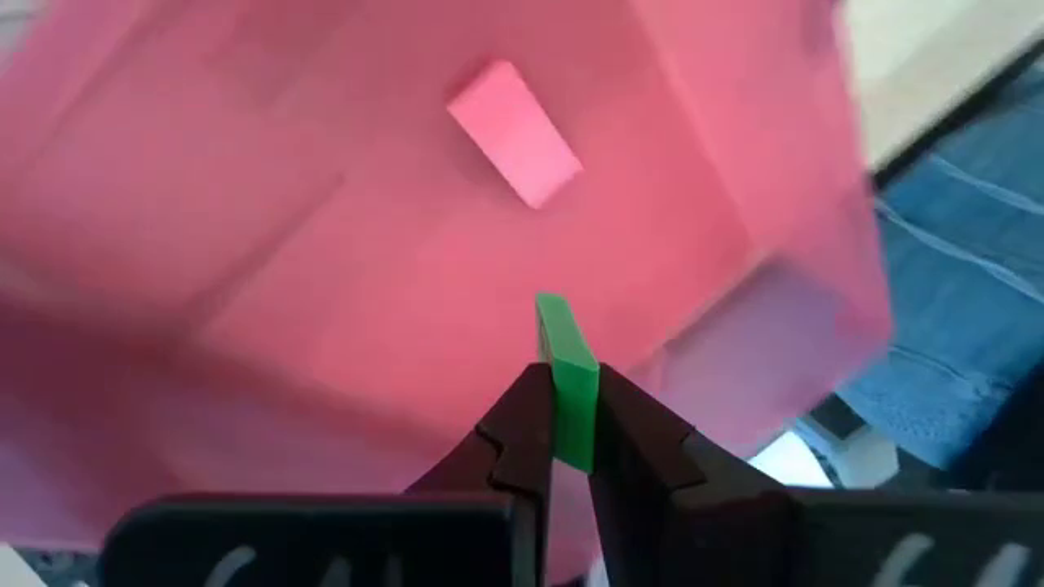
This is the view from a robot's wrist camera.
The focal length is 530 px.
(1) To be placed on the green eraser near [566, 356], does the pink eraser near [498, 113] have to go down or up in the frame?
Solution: down
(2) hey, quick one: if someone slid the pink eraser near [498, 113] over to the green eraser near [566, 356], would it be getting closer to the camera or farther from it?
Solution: closer
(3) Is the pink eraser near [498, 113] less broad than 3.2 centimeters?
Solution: yes
